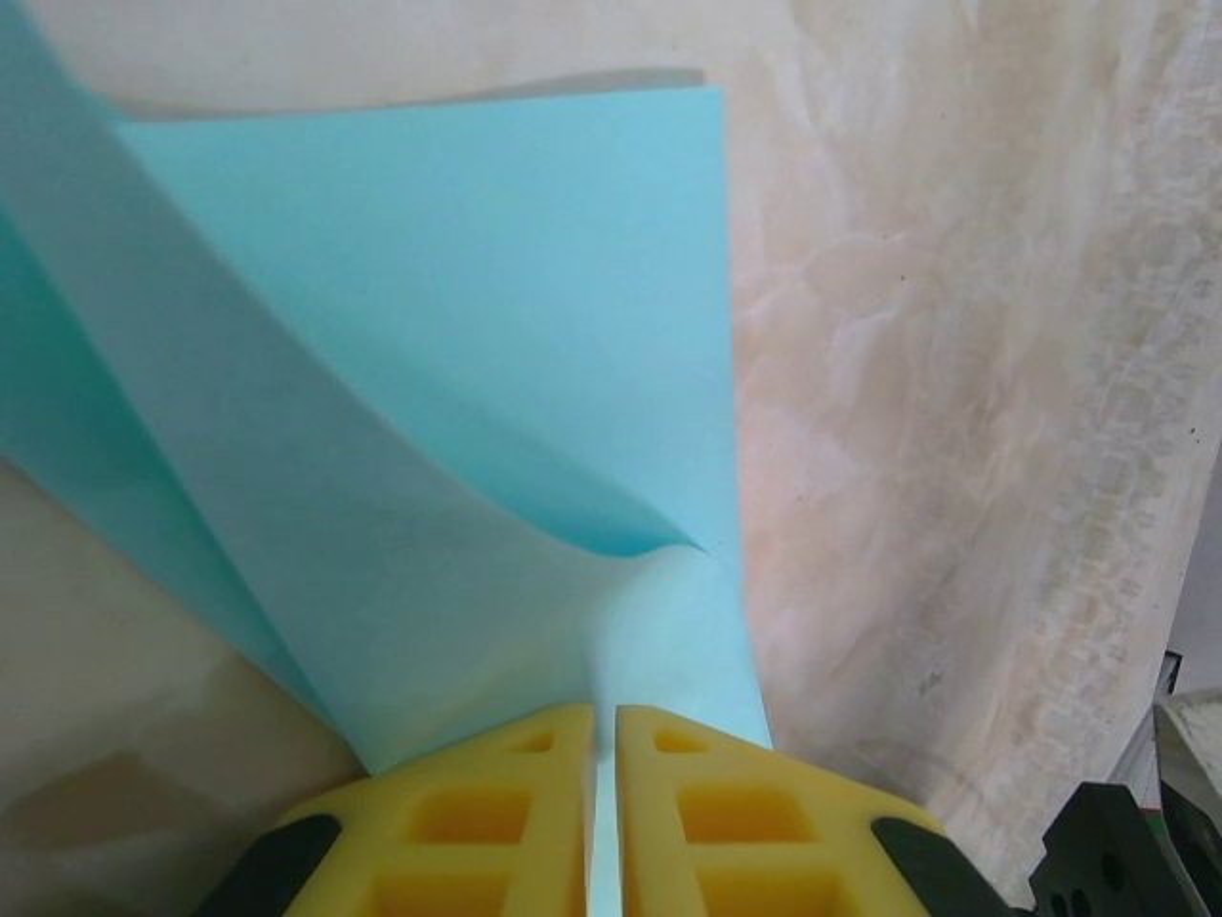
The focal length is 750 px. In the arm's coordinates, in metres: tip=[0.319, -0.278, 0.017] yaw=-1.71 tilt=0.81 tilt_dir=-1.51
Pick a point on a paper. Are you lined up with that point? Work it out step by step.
Paper: at (413, 344)
Where the gripper would land if lowered vertically: (585, 726)
Error right in the image ≈ -0.020 m
Error up in the image ≈ 0.051 m
Image right, in the arm's axes = (cos(yaw), sin(yaw)) = (cos(-1.71), sin(-1.71)) = (-0.139, -0.990)
Image up, in the arm's axes = (-sin(yaw), cos(yaw)) = (0.990, -0.139)
Move = error right · image right + error up · image up = -0.020 · (-0.139, -0.990) + 0.051 · (0.990, -0.139) = (0.053, 0.013) m
New position = tip + move = (0.319, -0.278) + (0.053, 0.013) = (0.372, -0.265) m
Distance to move = √(0.053² + 0.013²) = 0.055 m
Lined up (within 0.02 m)? 0.055 ≥ 0.02, so no
